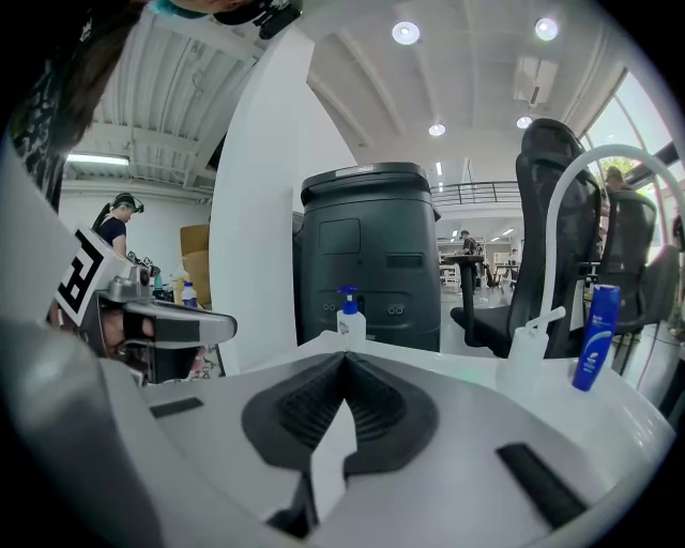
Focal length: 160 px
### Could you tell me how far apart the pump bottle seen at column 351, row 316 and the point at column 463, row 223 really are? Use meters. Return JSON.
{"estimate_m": 5.958}

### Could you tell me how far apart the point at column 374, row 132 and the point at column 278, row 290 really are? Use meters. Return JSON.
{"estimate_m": 6.554}

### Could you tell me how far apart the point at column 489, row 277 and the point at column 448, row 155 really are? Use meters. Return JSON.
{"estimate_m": 4.289}

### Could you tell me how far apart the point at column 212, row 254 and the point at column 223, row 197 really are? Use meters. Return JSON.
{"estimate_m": 0.205}

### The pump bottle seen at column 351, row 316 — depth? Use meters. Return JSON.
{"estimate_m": 0.306}

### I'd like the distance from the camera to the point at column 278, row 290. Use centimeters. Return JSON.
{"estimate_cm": 54.4}

